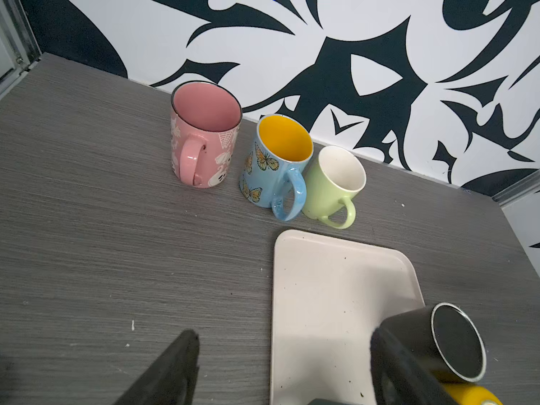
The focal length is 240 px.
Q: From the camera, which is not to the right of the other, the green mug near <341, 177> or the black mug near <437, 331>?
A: the green mug
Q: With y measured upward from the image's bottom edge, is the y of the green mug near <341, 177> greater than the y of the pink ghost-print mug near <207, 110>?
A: no
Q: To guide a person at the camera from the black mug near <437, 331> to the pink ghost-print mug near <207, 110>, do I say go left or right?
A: left
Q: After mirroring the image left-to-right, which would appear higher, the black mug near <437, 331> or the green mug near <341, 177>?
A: the green mug
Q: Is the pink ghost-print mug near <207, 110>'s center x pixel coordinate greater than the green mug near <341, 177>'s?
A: no
